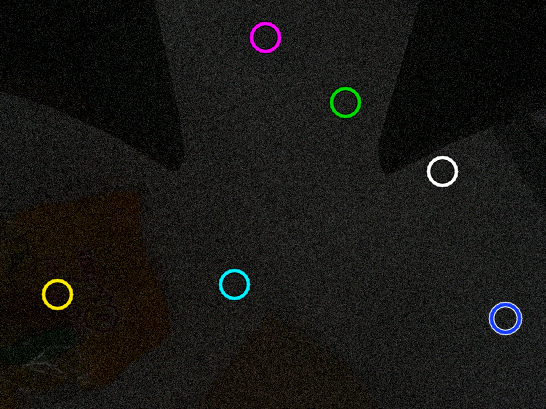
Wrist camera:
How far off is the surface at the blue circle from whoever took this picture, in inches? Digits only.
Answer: 17.0
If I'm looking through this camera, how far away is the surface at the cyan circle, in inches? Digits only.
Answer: 13.6
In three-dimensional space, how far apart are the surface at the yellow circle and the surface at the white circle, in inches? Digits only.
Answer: 14.2
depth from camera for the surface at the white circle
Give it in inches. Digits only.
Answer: 15.0
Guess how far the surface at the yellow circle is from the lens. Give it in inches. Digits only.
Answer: 10.1
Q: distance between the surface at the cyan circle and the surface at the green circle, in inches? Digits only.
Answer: 7.8
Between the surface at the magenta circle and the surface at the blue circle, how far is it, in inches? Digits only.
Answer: 16.0
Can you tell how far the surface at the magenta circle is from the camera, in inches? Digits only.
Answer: 12.5
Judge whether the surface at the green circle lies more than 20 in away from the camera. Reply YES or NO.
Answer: NO
